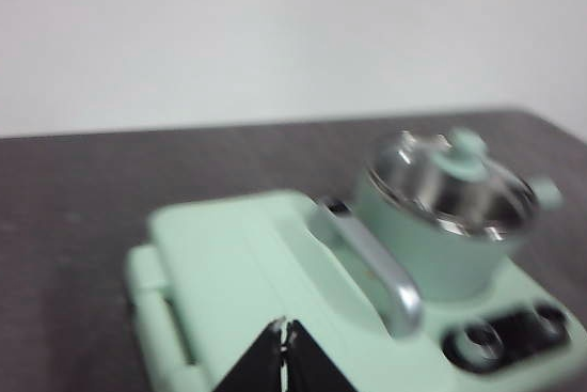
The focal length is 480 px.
Which way should the gripper move sideways to line up with the small steamer located at (437, 244), left or right?
Right

Compared with the flat hinged griddle located at (246, 273), is the small steamer located at (437, 244) further right or left in the photo?
Right

Would going 5.4 in forward take the gripper's fingertips beyond the small steamer located at (437, 244)? Answer yes or no.
No

